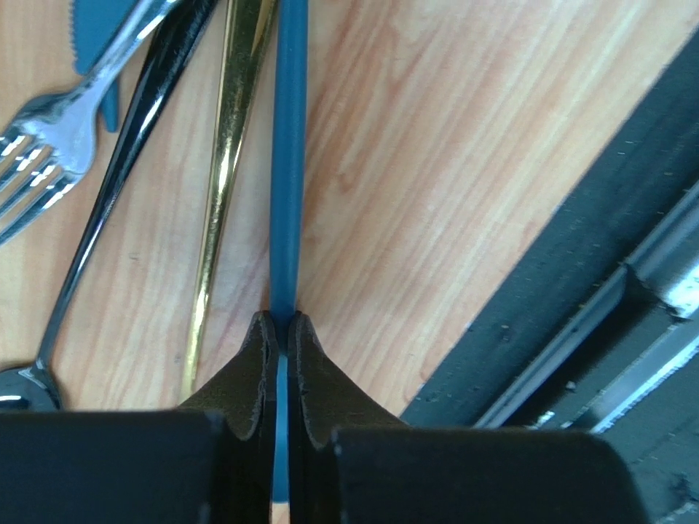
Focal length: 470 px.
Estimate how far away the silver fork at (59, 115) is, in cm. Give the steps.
Actual span ≈ 2.0 cm
Endpoints: (37, 97), (96, 146)
Apparent span = √((96 - 37)² + (146 - 97)²) = 77 px
Distance = focal length · actual span / apparent span = 470 · 2.0 / 77 = 12.2 cm
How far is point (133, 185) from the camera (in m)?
0.136
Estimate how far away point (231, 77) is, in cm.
11.6
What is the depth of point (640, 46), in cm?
10.2
